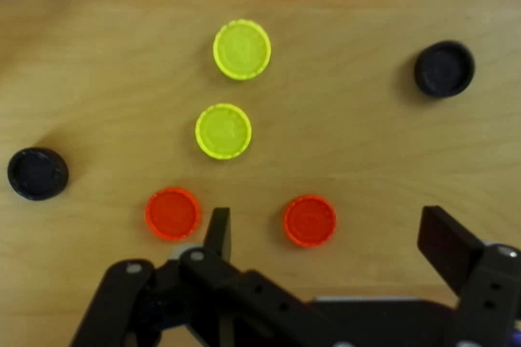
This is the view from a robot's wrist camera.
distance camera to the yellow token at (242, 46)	20 centimetres.
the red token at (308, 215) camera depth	21 centimetres.
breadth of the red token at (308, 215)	3 centimetres.
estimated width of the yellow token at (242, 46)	3 centimetres.
